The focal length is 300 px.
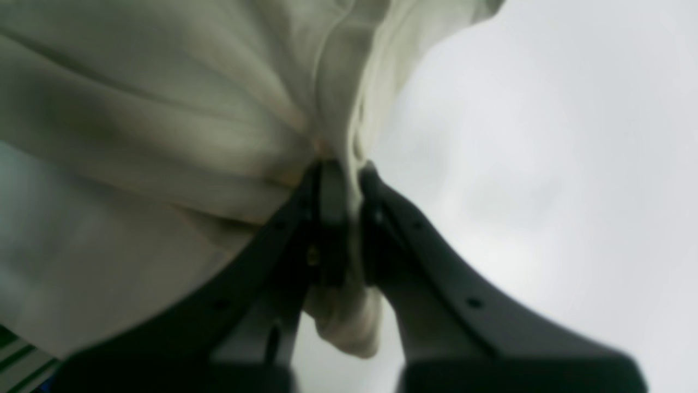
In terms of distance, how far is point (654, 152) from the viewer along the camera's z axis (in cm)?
19.9

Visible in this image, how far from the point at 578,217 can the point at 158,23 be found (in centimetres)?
25.6

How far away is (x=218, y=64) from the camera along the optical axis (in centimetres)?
12.0

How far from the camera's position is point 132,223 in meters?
0.131

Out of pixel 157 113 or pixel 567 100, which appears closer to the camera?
pixel 157 113

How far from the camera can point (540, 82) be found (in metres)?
0.189

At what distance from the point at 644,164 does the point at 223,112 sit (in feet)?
0.863

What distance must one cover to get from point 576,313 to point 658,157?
0.393ft

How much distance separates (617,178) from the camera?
7.79 inches

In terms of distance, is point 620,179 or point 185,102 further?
point 620,179

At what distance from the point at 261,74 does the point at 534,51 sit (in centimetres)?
17.1

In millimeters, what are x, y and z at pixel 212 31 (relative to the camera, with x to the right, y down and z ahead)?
(-54, -66, 118)

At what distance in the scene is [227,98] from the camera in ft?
0.401

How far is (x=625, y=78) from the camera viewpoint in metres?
0.192

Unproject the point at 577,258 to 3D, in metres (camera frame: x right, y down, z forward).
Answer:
(0.155, 0.042, 0.202)

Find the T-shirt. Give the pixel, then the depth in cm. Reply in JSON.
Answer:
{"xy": [164, 125], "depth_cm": 11.9}

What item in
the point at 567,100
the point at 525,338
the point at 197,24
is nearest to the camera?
the point at 525,338

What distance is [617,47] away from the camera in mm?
190
